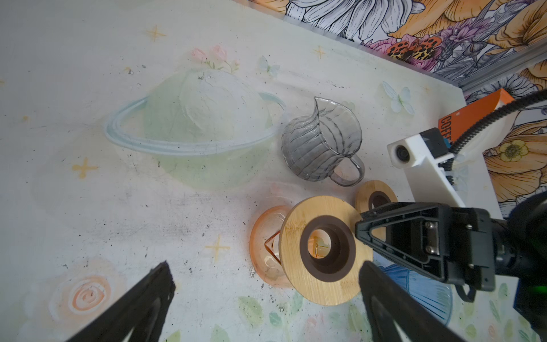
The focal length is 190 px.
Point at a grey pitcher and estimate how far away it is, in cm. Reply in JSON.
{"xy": [322, 138], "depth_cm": 25.6}
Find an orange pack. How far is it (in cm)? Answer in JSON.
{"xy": [456, 122], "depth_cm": 49.3}
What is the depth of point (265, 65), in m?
0.37
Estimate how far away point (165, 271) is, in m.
0.09
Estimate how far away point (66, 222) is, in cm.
21.4
